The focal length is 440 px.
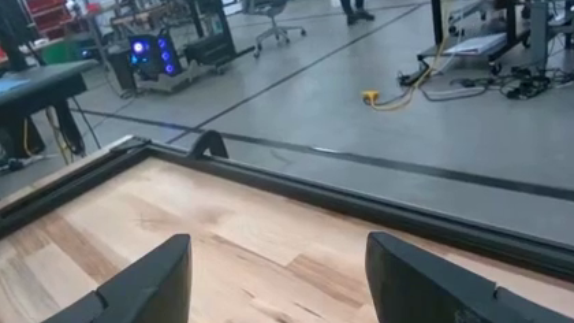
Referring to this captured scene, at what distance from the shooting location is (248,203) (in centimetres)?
55.3

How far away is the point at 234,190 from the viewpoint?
59.1cm

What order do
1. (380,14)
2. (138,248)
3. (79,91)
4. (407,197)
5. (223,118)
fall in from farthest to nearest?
1. (380,14)
2. (223,118)
3. (407,197)
4. (79,91)
5. (138,248)

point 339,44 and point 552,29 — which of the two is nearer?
point 552,29

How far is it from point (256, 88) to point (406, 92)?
1352 millimetres

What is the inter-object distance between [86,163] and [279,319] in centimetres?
55.2

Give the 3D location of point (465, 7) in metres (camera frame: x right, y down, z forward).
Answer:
(1.199, -1.043, 3.187)

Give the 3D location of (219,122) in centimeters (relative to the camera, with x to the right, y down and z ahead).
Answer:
(-52.6, -29.8, 339.5)

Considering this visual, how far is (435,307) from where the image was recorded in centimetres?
7.8

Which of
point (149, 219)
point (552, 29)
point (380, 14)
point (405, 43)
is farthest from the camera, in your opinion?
point (380, 14)

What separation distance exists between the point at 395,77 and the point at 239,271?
310.4 cm

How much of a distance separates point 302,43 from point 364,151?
9.027ft

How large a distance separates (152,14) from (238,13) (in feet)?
4.19

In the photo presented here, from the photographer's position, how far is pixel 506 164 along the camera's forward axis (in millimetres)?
2017

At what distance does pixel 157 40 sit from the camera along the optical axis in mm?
4346

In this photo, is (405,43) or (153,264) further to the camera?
(405,43)

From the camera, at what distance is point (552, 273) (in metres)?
0.35

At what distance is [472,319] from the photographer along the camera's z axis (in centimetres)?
6.8

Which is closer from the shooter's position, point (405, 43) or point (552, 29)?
point (552, 29)

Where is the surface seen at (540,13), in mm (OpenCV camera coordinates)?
(1358, -799, 2573)

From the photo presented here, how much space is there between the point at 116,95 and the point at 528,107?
13.413ft

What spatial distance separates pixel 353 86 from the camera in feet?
11.05

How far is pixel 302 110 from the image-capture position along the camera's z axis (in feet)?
10.57
